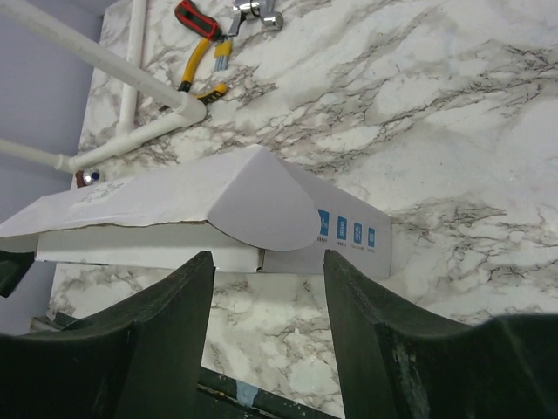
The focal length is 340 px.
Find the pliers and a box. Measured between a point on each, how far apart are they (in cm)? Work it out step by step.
Pliers: at (207, 98), depth ≈ 52.1 cm
Box: at (245, 205), depth ≈ 14.8 cm
Difference across the image ≈ 19.5 cm
Depth difference = 52.1 - 14.8 = 37.3 cm
Straight-line distance = sqrt(difference across the image^2 + depth difference^2) = sqrt(19.5^2 + 37.3^2) = 42.1 cm
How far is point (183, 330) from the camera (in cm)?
9.8
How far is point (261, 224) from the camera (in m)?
0.149
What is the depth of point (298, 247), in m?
0.159
